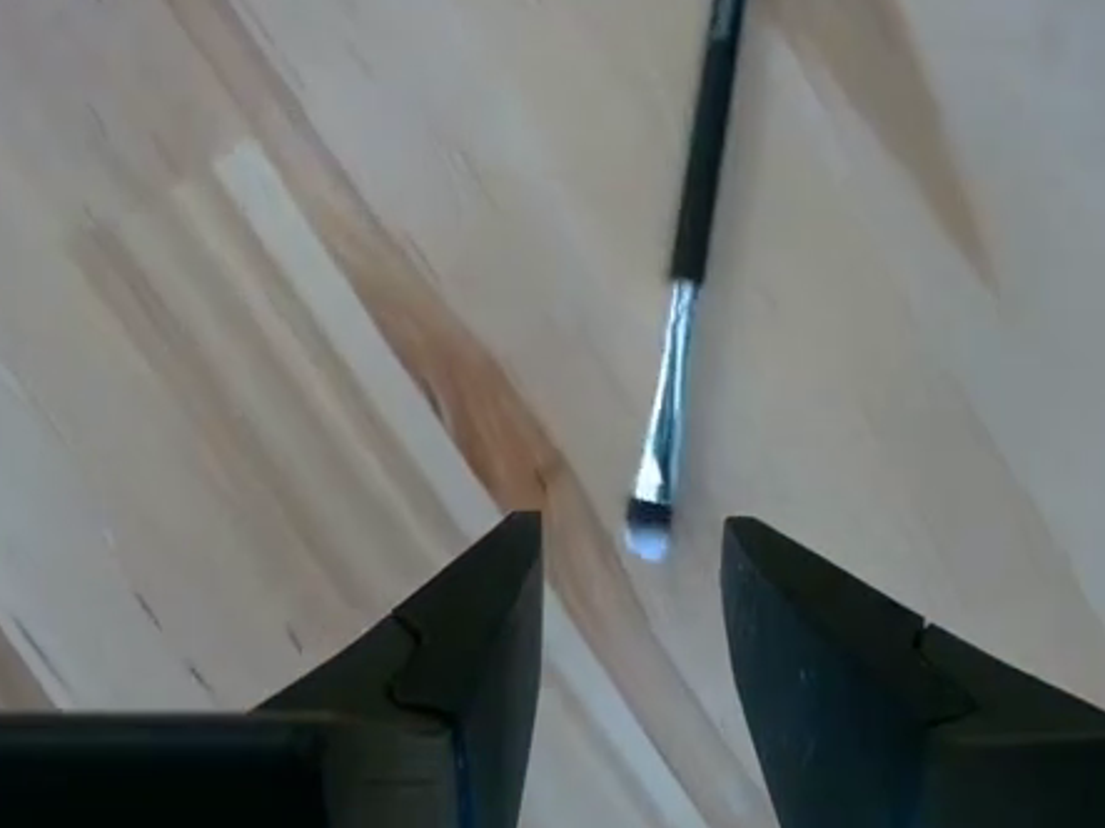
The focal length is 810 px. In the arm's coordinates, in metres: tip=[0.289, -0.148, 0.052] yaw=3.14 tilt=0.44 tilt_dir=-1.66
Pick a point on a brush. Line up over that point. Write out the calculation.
Brush: at (652, 497)
Going straight down, the gripper lands at: (610, 547)
Gap right in the picture ≈ 0.008 m
Gap up in the picture ≈ 0.009 m
Picture right, in the arm's axes = (cos(yaw), sin(yaw)) = (cos(3.14), sin(3.14)) = (-1.000, 0.002)
Picture up, in the arm's axes = (-sin(yaw), cos(yaw)) = (-0.002, -1.000)
Move = gap right × picture right + gap up × picture up = 0.008 × (-1.000, 0.002) + 0.009 × (-0.002, -1.000) = (-0.008, -0.009) m
Goal = tip + move = (0.289, -0.148) + (-0.008, -0.009) = (0.281, -0.157) m
Length of the move = √((-0.008)² + (-0.009)²) = 0.012 m
Lined up before the move (within 0.02 m)? 0.012 < 0.02, so yes
